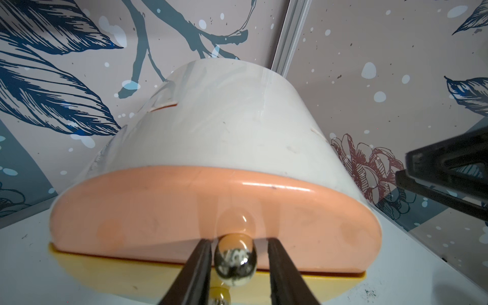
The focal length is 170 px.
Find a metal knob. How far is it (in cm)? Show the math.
Pixel: (234, 256)
Endpoints: (214, 260), (256, 260)
Size in the image = 256 - 214 = 42 px
Real size ≈ 2.0 cm
Distance from the camera = focal length · real size / size in the image = 170 · 2.0 / 42 = 8.1 cm
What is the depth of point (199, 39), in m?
0.371
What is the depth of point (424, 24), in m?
0.316
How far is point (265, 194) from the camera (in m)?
0.070
